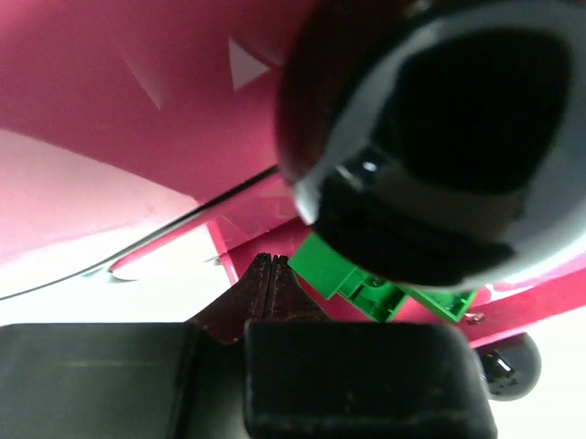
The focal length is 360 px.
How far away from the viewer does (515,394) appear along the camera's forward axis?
0.417 ft

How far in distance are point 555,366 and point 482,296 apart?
62 mm

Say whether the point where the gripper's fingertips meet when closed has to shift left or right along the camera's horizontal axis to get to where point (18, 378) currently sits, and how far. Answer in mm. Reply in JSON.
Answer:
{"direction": "left", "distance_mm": 18}

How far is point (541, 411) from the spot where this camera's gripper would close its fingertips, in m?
0.136

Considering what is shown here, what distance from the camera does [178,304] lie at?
0.221 meters

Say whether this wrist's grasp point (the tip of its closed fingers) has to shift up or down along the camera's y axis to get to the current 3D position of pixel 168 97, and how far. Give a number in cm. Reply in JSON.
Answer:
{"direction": "up", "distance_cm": 3.1}

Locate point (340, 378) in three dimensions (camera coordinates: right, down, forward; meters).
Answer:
(0.005, 0.013, 0.031)

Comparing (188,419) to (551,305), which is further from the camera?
(551,305)

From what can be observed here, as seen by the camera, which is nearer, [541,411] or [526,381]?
[526,381]

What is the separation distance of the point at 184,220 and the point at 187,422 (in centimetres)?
5.1

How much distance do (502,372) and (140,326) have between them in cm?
13.7

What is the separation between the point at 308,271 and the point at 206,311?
0.043m

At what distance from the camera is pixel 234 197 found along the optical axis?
3.15 inches

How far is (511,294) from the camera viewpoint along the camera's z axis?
131mm

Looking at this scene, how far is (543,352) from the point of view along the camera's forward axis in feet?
0.516

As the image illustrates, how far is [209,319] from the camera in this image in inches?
3.17

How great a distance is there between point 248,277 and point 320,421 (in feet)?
0.284

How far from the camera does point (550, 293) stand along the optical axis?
12.5cm

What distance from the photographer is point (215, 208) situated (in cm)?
8.2

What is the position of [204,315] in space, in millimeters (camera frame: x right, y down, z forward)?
(-19, 22, 84)

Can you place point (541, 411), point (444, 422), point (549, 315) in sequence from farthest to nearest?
point (541, 411) → point (549, 315) → point (444, 422)

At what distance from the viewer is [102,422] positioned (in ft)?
0.093

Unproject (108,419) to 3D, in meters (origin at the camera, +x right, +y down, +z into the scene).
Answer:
(-0.015, 0.016, 0.029)

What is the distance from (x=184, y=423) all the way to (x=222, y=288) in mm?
175

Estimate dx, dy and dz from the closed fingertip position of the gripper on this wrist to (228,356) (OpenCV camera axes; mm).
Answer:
(-2, 0, -104)

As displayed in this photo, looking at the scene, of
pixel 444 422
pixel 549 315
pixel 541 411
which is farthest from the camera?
pixel 541 411

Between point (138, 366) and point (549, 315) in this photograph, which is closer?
point (138, 366)
